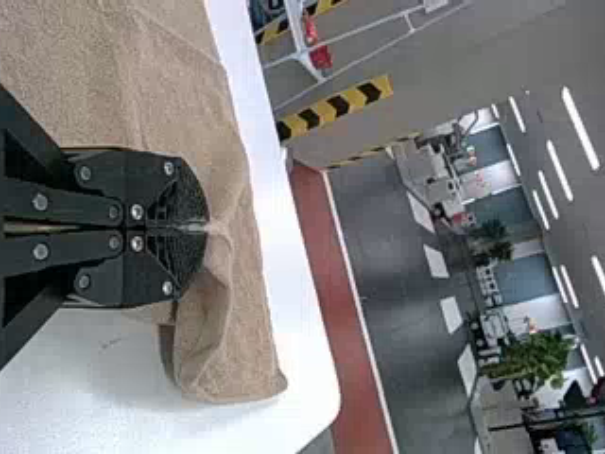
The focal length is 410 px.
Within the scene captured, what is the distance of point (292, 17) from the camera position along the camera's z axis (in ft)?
6.880

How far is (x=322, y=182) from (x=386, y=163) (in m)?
2.913

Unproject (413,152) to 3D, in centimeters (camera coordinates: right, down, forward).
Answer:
(192.8, -129.7, 695.6)

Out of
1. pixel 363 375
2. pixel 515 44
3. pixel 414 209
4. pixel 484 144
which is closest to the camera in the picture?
pixel 515 44

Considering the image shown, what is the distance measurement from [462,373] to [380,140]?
15.044ft

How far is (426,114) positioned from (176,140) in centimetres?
244.2

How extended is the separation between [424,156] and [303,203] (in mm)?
4862

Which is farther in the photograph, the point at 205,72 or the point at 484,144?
the point at 484,144

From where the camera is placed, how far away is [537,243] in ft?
40.736

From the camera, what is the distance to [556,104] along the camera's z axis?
6252 mm

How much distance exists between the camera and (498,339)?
8.408 metres

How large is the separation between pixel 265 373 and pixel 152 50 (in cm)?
31.6

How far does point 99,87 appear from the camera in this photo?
12.67 inches

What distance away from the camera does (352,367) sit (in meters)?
2.694

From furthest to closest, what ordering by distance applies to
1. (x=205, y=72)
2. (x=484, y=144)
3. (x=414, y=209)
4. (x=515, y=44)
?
(x=484, y=144)
(x=414, y=209)
(x=515, y=44)
(x=205, y=72)

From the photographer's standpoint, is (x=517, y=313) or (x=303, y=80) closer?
(x=303, y=80)

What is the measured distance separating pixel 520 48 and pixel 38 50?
7.709 feet

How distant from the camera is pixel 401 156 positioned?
266.75 inches

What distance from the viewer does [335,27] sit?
235.1 cm

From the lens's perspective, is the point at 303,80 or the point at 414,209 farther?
the point at 414,209

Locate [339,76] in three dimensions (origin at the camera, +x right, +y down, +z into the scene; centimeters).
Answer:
(21.1, -84.1, 227.9)

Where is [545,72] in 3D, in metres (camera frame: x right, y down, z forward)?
(1.474, -0.938, 2.330)

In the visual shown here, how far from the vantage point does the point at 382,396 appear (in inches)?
117.10
